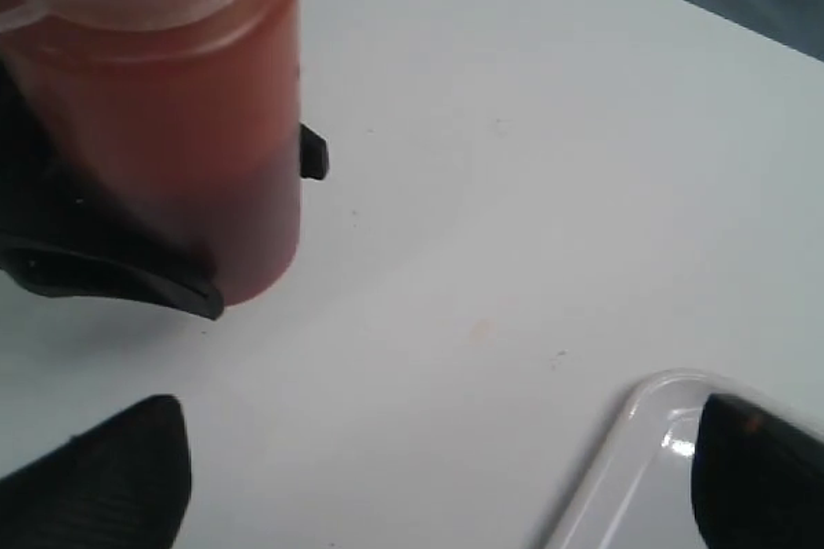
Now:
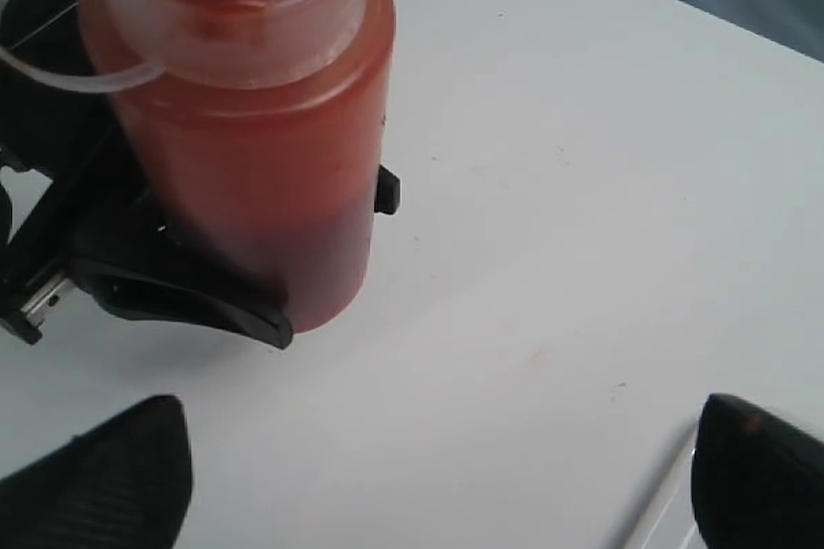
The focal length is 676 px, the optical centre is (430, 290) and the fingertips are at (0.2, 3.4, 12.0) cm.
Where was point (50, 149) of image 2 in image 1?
out of view
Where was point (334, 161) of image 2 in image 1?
[246, 114]
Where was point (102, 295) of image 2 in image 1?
[17, 271]
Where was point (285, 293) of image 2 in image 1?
[213, 262]
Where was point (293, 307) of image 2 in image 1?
[223, 277]
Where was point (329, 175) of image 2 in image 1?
[242, 129]
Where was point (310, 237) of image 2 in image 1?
[231, 200]
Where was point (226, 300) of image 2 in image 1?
[150, 271]
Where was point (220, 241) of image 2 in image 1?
[135, 205]
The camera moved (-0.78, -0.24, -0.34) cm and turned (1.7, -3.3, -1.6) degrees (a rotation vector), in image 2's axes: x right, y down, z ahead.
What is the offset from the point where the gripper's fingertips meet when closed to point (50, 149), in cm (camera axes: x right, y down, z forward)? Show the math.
Same point in image 1: out of view, so can't triangulate
Depth by eye ≈ 23.9 cm
Right of the camera ≈ -13.3 cm
Down from the camera ≈ -4.9 cm
From the fingertips = (right, down, depth) − fingertips = (-13.3, -4.9, 23.9) − (0.2, 3.4, 12.0) = (-13.5, -8.3, 11.9) cm
Between the fingers? no
